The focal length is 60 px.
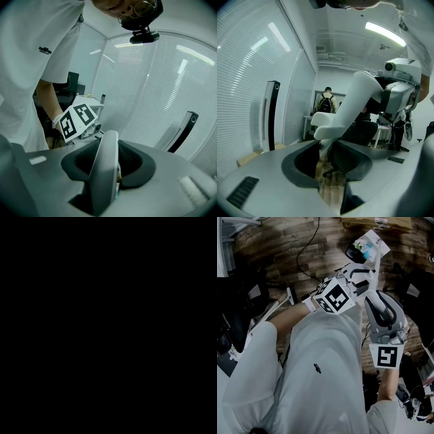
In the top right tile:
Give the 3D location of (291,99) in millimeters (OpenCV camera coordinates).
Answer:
(-699, -176, 1211)

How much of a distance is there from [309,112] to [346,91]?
1636mm

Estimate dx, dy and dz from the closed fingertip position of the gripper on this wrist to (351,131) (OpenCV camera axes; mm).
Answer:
(245, 172, 467)

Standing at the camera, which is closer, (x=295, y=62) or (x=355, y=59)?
(x=295, y=62)

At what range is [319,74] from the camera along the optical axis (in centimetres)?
255.8

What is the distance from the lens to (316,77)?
2.46 m

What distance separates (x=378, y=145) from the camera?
1842 mm

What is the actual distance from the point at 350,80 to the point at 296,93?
6.971 ft

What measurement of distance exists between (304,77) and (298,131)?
1.50 m

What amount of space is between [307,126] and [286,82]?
164.3 cm

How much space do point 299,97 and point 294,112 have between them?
0.41m

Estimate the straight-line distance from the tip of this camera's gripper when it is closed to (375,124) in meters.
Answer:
0.58

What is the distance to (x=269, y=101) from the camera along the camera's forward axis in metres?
0.47

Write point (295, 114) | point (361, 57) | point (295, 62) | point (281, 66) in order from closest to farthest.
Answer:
point (281, 66), point (295, 62), point (295, 114), point (361, 57)

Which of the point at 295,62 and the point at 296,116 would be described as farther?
the point at 296,116

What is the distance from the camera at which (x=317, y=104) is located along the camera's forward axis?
63.67 inches

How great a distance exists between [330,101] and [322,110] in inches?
12.01

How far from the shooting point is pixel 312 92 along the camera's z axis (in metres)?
2.32

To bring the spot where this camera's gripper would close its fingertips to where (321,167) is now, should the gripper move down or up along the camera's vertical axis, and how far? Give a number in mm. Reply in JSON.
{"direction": "down", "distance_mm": 1014}

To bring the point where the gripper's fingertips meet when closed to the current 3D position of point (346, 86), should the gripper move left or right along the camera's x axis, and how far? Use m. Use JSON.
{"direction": "right", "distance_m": 0.815}

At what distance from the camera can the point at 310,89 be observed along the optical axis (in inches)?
83.27

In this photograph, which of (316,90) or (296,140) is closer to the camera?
(296,140)

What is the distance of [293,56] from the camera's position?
94.8 cm

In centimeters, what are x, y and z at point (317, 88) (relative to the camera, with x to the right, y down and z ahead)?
(-32.3, -80.7, 255.5)

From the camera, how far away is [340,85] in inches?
97.30

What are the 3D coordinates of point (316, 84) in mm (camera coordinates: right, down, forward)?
(-381, -995, 2561)

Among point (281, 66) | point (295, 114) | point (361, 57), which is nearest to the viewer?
point (281, 66)
